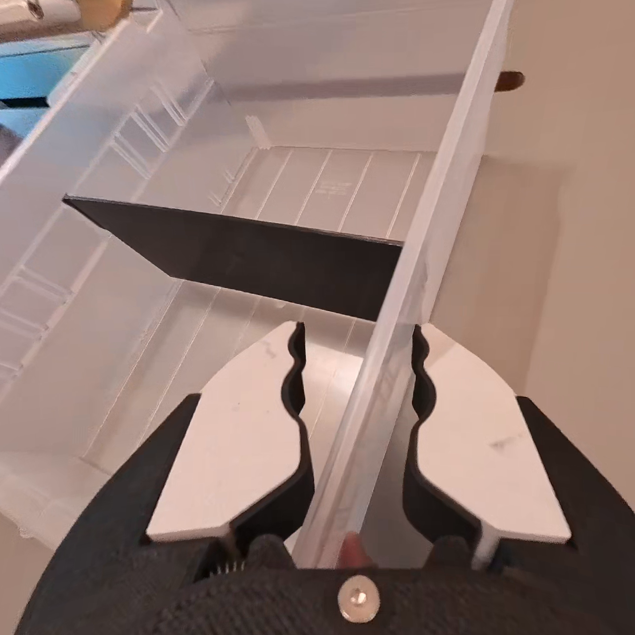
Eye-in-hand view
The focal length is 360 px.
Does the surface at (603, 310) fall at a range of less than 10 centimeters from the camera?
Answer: no
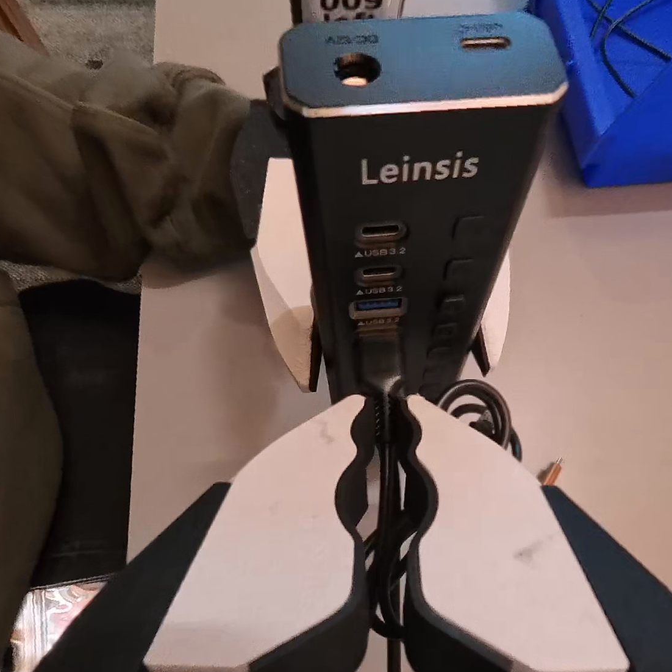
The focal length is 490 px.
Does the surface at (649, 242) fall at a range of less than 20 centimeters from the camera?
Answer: no
